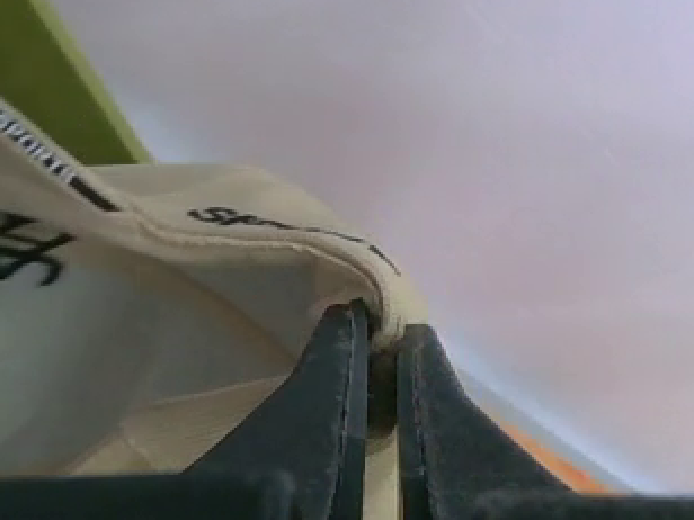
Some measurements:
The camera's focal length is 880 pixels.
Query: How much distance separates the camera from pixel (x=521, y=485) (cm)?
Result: 8.1 centimetres
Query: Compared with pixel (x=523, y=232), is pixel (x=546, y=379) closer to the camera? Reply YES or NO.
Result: NO
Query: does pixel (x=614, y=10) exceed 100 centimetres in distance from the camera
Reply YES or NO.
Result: NO
